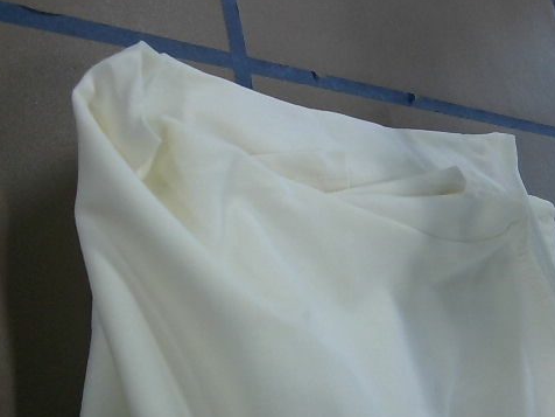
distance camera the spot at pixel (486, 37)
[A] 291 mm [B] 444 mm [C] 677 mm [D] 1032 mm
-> [B]
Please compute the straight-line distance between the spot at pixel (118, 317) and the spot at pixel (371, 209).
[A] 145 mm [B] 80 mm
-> [A]
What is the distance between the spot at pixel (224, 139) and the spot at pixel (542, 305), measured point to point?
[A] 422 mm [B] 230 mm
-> [B]
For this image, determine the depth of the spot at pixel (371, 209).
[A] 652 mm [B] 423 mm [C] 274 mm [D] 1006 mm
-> [C]
